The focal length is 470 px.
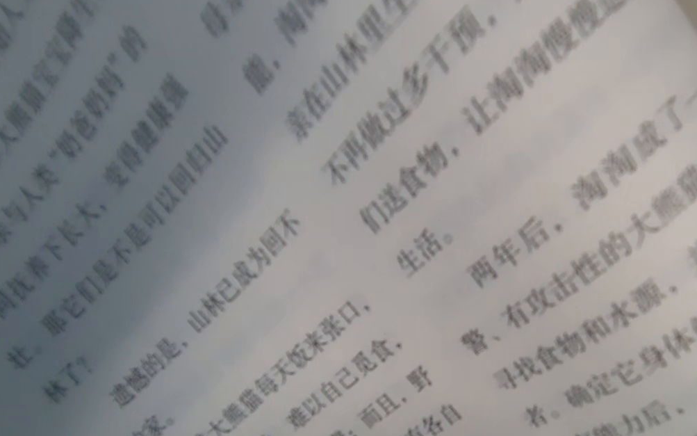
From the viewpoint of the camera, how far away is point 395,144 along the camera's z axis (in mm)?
69

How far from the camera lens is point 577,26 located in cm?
6.0

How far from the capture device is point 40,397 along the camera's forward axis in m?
0.097

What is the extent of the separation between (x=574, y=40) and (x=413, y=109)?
0.077 ft

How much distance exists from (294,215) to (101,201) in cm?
3.3

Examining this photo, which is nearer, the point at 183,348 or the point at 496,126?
the point at 496,126

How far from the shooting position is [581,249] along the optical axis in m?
0.063

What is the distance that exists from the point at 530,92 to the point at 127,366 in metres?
0.081

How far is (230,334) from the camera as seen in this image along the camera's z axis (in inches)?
3.37

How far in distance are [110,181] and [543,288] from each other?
0.072 metres

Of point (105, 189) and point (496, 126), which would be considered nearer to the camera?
point (496, 126)

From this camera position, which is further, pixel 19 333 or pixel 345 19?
pixel 19 333

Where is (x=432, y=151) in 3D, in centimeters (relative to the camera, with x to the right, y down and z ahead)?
(1.3, -0.9, 6.8)

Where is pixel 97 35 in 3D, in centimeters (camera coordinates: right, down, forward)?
(-3.6, -2.5, 8.6)

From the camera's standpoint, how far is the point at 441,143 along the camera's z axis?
0.067m

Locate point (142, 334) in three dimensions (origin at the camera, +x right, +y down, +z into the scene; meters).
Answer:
(-0.034, 0.020, 0.090)

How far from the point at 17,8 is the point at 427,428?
3.56 inches

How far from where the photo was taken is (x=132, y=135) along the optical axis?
0.086m

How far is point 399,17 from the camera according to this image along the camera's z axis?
0.066 metres

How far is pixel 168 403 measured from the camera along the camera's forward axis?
0.297ft
